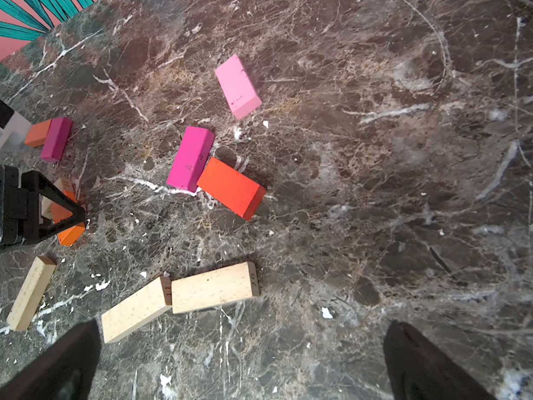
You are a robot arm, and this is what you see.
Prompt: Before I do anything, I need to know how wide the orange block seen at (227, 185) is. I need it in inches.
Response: About 1 in

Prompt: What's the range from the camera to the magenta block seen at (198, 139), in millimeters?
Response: About 293 mm

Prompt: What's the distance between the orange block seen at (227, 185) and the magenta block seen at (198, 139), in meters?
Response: About 0.06 m

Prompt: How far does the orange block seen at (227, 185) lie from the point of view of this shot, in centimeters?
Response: About 26 cm

